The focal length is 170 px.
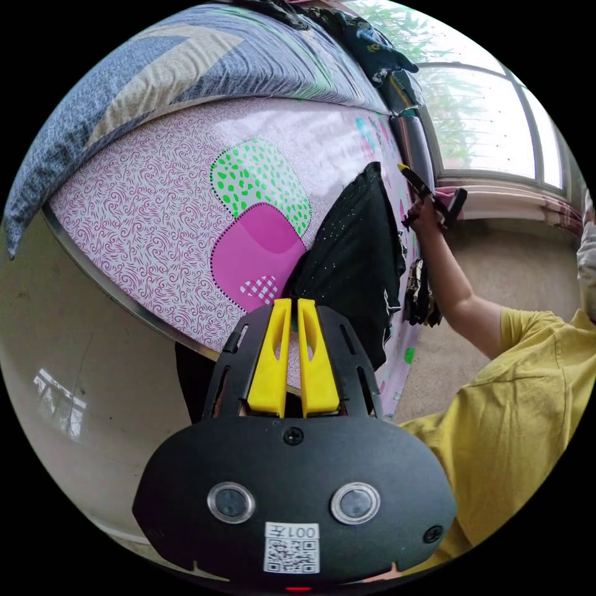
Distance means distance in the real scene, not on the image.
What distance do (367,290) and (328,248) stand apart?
0.225 metres

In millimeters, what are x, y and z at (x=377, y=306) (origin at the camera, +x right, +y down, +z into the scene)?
(254, 11, 545)

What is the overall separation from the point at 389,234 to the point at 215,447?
0.739 meters

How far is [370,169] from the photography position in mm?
436

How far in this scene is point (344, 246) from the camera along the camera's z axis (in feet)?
1.140

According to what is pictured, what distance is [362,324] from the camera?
463 millimetres

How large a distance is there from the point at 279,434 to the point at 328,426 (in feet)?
0.054

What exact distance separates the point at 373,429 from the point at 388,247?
0.673 m

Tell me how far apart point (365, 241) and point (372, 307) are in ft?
0.654

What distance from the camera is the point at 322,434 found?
4.7 centimetres

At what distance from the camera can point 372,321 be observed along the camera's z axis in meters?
0.521

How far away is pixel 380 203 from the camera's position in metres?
0.506

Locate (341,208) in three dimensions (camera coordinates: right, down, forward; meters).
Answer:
(0.084, -0.196, 0.327)

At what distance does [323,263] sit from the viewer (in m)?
0.291

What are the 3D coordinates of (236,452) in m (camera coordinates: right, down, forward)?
(-0.020, 0.046, 0.040)

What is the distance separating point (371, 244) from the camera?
1.521ft

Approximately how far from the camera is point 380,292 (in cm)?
54.9

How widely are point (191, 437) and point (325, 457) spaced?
0.044 meters
